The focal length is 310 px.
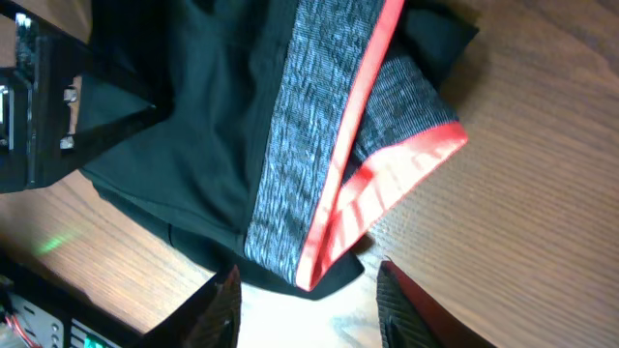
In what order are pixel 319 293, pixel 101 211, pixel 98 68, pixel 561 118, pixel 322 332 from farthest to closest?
pixel 101 211
pixel 322 332
pixel 319 293
pixel 561 118
pixel 98 68

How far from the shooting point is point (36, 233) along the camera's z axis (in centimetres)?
33.2

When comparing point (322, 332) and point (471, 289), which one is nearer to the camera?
point (471, 289)

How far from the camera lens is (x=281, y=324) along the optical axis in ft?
0.901

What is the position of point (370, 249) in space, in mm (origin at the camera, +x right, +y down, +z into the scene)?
(46, 55, 223)

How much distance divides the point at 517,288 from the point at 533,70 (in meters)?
0.137

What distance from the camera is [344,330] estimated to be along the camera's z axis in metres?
0.256

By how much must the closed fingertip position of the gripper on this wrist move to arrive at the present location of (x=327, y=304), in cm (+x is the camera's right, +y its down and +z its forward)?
(1.7, 7.2, 15.8)

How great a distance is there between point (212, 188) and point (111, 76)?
8.2 cm

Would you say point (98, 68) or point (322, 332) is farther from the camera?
point (322, 332)

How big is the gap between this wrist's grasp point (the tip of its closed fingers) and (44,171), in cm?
12.3

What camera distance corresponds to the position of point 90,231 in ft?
0.999

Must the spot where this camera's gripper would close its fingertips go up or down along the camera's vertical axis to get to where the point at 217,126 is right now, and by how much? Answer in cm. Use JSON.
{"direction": "up", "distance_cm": 6.2}

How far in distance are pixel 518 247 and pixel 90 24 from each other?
12.78 inches

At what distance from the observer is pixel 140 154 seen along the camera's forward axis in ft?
0.670

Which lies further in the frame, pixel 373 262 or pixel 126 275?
pixel 126 275

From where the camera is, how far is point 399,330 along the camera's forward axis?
0.076 meters

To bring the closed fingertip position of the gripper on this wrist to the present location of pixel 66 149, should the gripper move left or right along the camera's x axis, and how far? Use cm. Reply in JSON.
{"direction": "left", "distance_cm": 10.7}

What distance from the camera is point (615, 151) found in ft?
0.528

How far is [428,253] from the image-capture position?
0.693 feet

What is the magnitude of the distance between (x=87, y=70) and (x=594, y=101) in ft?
0.788

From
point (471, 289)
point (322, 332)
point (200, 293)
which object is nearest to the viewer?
point (200, 293)

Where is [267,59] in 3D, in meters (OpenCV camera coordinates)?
(-0.022, -0.063, 0.174)

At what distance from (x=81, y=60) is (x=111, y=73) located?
0.056ft

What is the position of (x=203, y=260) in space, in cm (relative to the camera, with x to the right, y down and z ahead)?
(-8.0, 6.8, 24.4)

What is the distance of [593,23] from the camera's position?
0.146m

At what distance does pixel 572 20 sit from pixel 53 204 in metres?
0.420
